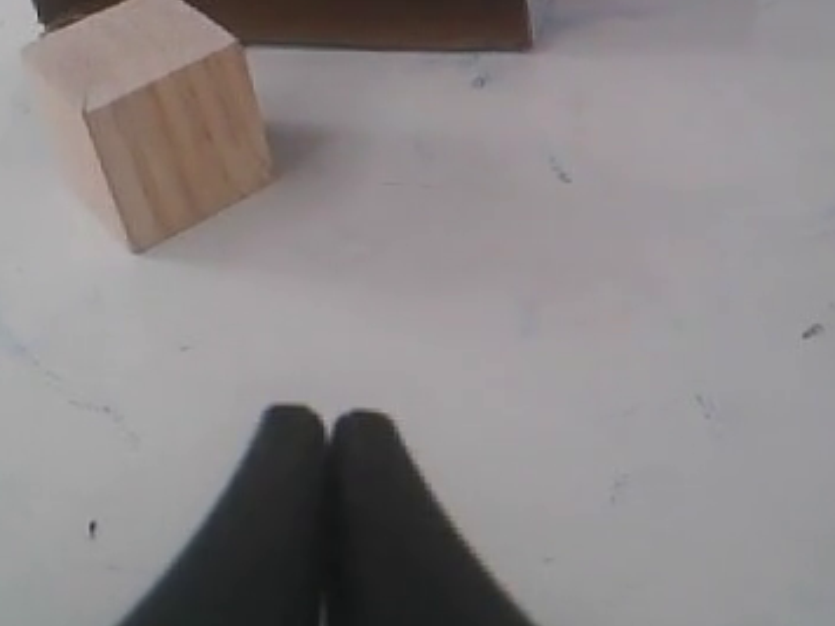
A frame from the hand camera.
The cube has a width of 3.1 inches.
